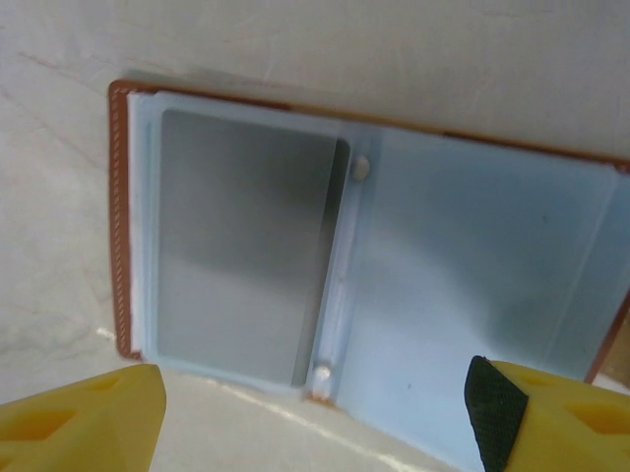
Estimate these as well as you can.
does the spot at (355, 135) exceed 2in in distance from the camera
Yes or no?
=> yes
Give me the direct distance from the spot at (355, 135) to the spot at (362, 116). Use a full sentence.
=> distance from the spot at (355, 135) to the spot at (362, 116) is roughly 0.4in
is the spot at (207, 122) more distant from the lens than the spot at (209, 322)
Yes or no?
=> no
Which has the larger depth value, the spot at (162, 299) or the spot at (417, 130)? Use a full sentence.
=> Out of the spot at (162, 299) and the spot at (417, 130), the one further from the camera is the spot at (162, 299).
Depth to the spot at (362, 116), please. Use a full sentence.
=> By my estimate, the spot at (362, 116) is 4.4in from the camera.
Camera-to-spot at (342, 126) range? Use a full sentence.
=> The spot at (342, 126) is at a depth of 4.1in.
